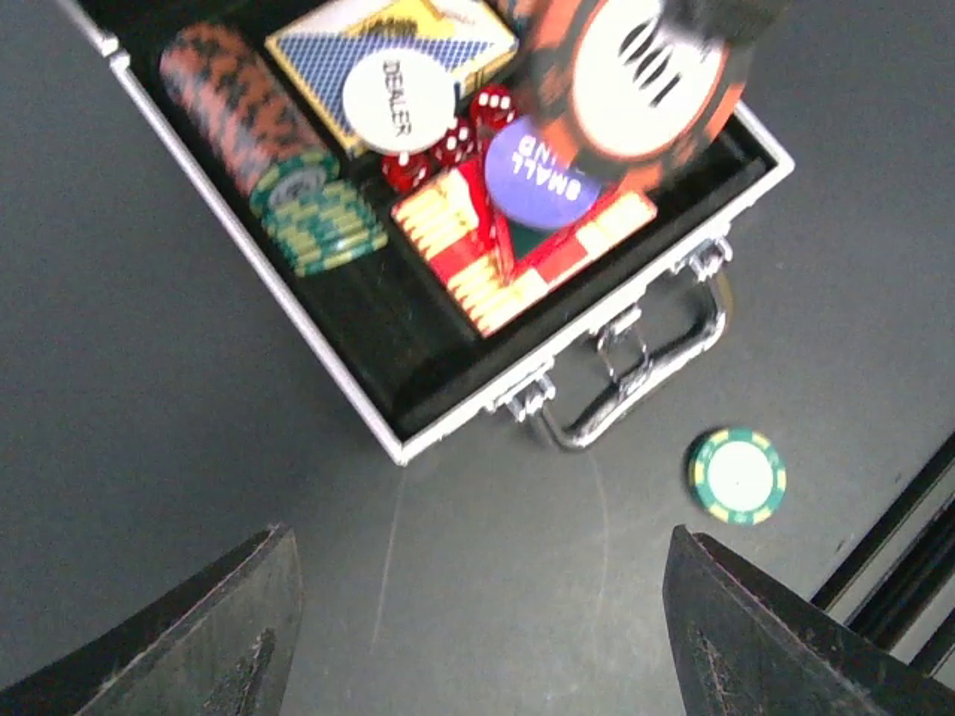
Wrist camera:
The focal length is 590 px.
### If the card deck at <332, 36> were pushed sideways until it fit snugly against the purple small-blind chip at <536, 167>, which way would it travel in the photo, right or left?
Right

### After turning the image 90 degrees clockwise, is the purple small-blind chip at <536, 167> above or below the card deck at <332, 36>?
Below

